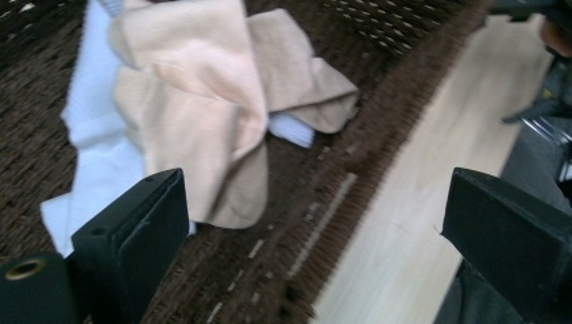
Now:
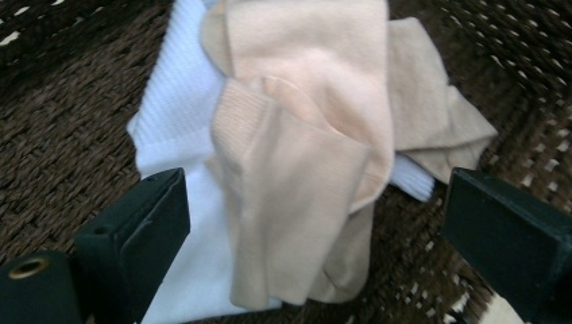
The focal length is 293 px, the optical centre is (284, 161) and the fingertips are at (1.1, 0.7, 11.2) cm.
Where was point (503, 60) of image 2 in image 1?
[368, 34]
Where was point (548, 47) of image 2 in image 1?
[388, 21]
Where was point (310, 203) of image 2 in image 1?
[197, 148]
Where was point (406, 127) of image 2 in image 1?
[283, 91]
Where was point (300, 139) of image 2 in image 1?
[182, 103]
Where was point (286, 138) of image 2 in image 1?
[172, 103]
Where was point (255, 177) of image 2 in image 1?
[148, 130]
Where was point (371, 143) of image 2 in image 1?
[248, 104]
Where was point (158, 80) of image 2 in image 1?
[79, 75]
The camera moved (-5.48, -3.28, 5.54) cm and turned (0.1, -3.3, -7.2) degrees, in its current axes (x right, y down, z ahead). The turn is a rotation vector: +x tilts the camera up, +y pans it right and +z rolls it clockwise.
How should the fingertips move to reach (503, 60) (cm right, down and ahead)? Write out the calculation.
Match in image 1: (368, 34)
Lens distortion: small
Without the rotation = (368, 34) rotated by (-0.1, 3.3, 7.2) degrees = (402, 45)
Disparity in x = 402 - 503 = -101 px
Pixels from centre = 402 - 284 = 118 px
Depth = (focal length * move right - pixels from centre * move ahead) / disparity = (293 * (-5.48) - 118 * 5.54) / (-101) = (-1605.64 - 653.72) / (-101) = -2259.36 / (-101) = 22.4 cm
Right of the camera ~ 17.0 cm
Down from the camera ~ -7.8 cm
From the fingertips = (right, down, depth) - fingertips = (17.0, -7.8, 22.4) - (1.1, 0.7, 11.2) = (15.9, -8.5, 11.2) cm
Between the fingers? no
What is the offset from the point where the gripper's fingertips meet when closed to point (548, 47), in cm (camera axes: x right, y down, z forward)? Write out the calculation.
Match in image 1: (388, 21)
Lens distortion: small
Without the rotation = (388, 21) rotated by (-0.1, 3.3, 7.2) degrees = (425, 34)
Disparity in x = 425 - 548 = -123 px
Pixels from centre = 425 - 284 = 141 px
Depth = (focal length * move right - pixels from centre * move ahead) / disparity = (293 * (-5.48) - 141 * 5.54) / (-123) = (-1605.64 - 781.14) / (-123) = -2386.78 / (-123) = 19.4 cm
Right of the camera = (x - centre x) * depth / focal length = (548 - 284) * 19.4 / 293 = 17.5 cm
Down from the camera = (y - centre y) * depth / focal length = (47 - 161) * 19.4 / 293 = -7.5 cm
From the fingertips = (right, down, depth) - fingertips = (17.5, -7.5, 19.4) - (1.1, 0.7, 11.2) = (16.4, -8.2, 8.2) cm
Between the fingers? no
